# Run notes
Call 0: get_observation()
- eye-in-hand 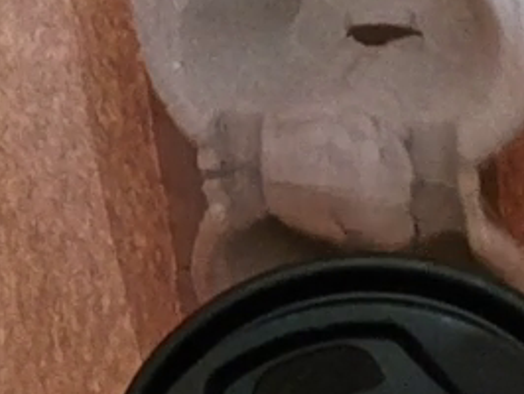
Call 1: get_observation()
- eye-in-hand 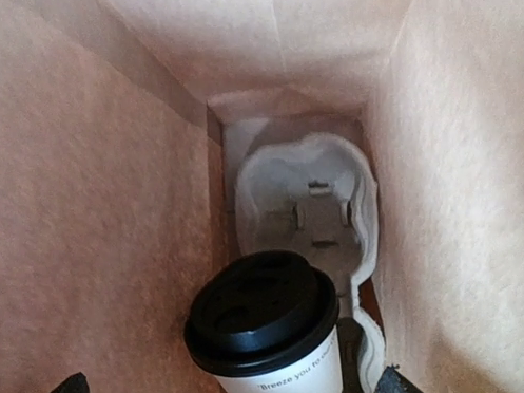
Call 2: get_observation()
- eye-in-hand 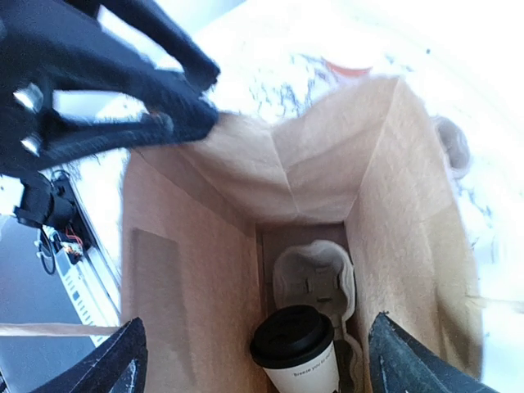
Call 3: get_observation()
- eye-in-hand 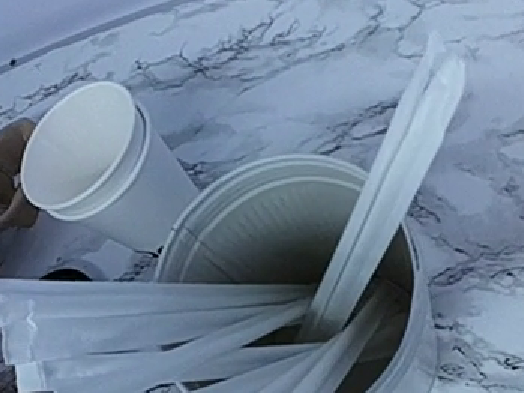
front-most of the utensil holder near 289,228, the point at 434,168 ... utensil holder near 289,228
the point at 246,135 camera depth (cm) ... 41.8
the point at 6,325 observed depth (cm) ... 13.6
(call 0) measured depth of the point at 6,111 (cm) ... 14.6
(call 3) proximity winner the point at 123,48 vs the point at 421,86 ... point at 421,86
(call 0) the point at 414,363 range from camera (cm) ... 8.3
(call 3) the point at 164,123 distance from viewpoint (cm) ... 45.7
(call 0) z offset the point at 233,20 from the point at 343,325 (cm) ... 7.5
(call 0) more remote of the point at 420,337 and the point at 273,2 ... point at 273,2
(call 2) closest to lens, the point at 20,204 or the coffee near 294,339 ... coffee near 294,339
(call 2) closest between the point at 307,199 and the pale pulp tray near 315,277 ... point at 307,199
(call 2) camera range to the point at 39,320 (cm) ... 41.9
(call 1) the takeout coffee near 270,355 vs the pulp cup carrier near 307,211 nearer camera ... takeout coffee
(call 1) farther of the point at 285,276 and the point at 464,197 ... point at 285,276
